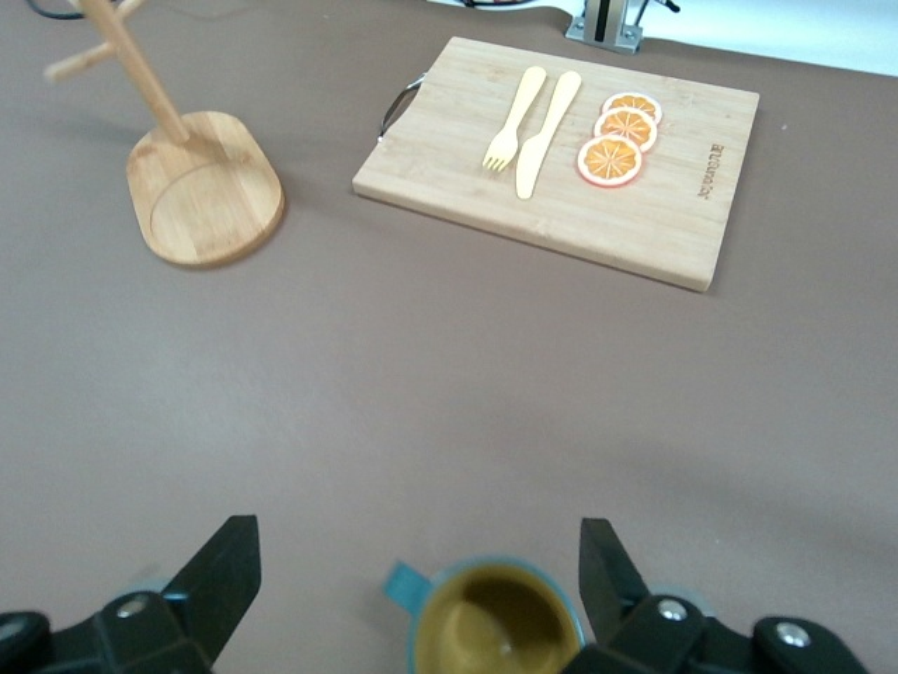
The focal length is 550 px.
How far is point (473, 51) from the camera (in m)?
0.592
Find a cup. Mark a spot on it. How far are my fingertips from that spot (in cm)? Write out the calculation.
Where the fingertips would meet: at (419, 548), depth ≈ 16.4 cm
Cup: at (491, 614), depth ≈ 26.6 cm
Ahead = object depth - fingertip depth = 26.6 - 16.4 = 10.2 cm
Right of the fingertips ≈ 2.9 cm
Down from the fingertips ≈ 7.1 cm
Total distance = sqrt(ahead^2 + right^2 + down^2) = sqrt(10.2^2 + 2.9^2 + 7.1^2) = 12.8 cm
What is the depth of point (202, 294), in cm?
48.1
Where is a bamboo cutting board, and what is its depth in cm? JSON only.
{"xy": [655, 228], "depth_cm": 45.4}
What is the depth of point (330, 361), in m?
0.436
